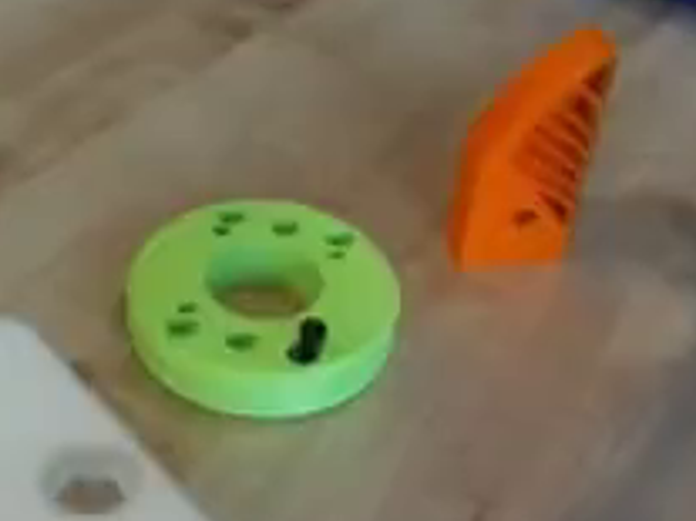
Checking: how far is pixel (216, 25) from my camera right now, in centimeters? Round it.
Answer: The depth of pixel (216, 25) is 55 centimeters.
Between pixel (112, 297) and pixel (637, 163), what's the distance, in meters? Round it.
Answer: The Euclidean distance from pixel (112, 297) to pixel (637, 163) measures 0.22 meters.
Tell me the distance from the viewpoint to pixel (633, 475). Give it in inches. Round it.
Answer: Measured from the camera, pixel (633, 475) is 15 inches away.
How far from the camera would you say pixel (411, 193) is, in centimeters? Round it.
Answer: The camera is separated from pixel (411, 193) by 47 centimeters.
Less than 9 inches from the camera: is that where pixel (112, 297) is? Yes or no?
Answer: No.
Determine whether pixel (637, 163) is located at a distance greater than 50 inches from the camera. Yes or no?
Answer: No.
